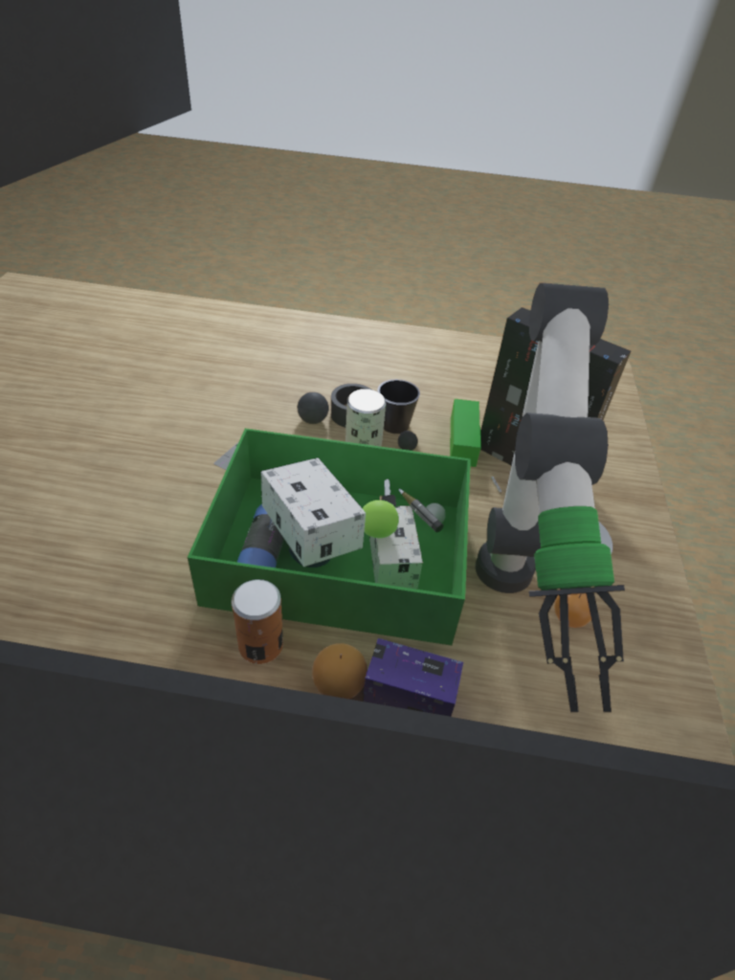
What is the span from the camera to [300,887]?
2.835 ft

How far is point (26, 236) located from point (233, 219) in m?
1.180

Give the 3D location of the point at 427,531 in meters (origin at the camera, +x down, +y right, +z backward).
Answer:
(0.074, 0.106, -1.139)

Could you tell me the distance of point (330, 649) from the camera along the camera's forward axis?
886 millimetres

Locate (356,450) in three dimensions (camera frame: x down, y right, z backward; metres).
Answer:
(-0.070, -0.019, -1.124)

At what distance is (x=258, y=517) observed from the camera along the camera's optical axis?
1.064 meters

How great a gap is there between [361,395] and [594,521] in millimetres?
657

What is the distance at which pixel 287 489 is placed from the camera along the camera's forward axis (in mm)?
981

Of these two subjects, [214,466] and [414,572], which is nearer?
[414,572]

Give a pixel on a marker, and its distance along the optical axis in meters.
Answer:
[423, 512], 1.047 meters

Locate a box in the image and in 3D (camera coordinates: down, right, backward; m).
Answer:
(412,679), at (0.251, 0.059, -0.850)

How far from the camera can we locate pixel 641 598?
41.91 inches

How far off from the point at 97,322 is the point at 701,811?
156.1 centimetres

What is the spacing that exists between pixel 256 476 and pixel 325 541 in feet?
1.050

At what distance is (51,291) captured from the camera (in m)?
1.664

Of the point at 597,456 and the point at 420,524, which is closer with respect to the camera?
the point at 597,456

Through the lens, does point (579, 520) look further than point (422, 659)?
No

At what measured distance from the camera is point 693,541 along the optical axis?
2.254 m

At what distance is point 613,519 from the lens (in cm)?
119.3
